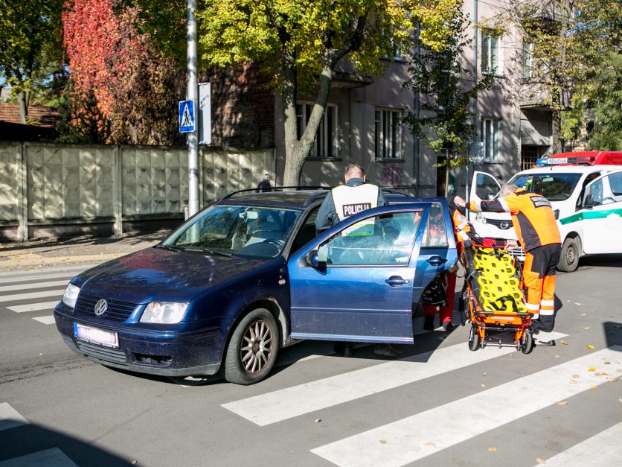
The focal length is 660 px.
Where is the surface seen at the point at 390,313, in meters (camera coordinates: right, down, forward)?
(0.71, 0.71, 5.86)

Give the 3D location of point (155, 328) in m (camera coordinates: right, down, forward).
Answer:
(-1.20, 0.74, 5.14)

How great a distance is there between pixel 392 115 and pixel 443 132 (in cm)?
412

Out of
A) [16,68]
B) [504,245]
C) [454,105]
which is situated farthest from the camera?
[16,68]

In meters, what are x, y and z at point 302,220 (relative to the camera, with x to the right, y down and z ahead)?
(-0.08, -0.13, 6.49)

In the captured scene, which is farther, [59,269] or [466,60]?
[466,60]

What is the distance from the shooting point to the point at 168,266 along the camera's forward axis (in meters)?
5.94

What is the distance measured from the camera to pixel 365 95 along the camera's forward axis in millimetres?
23782

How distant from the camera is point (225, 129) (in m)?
23.6

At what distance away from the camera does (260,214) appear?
6.69m

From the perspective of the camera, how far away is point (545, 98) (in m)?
27.9

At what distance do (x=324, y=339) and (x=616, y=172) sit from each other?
879cm

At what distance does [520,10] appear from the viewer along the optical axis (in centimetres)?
2837

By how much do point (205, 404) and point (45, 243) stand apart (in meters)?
13.0

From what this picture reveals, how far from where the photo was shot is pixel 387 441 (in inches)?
178

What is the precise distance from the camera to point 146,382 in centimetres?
570

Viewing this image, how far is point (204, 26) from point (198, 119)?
402 centimetres

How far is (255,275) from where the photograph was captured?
569cm

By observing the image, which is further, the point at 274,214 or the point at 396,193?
the point at 396,193

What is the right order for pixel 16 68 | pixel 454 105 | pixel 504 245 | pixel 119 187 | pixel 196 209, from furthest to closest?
1. pixel 16 68
2. pixel 454 105
3. pixel 119 187
4. pixel 196 209
5. pixel 504 245

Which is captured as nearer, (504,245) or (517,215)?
(517,215)

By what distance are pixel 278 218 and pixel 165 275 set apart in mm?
1390

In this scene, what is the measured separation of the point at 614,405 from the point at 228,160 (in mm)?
16767
